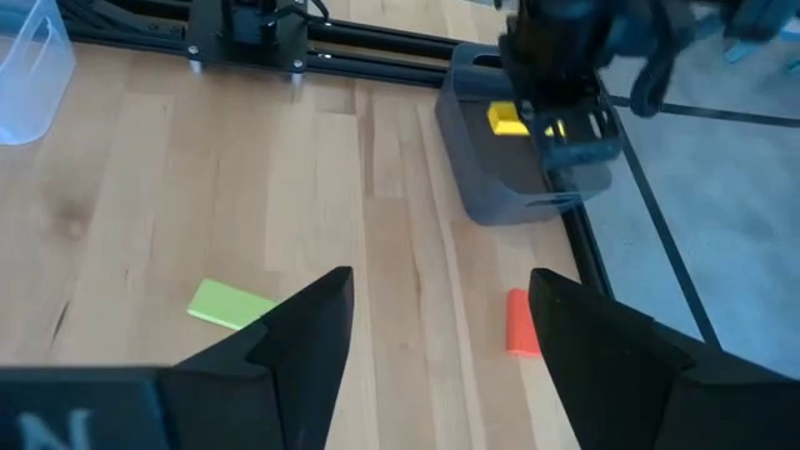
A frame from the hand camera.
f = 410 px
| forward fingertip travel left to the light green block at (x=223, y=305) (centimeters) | 18.6 |
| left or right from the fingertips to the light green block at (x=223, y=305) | left |
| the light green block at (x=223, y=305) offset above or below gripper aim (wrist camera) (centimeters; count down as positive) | 12.1 |
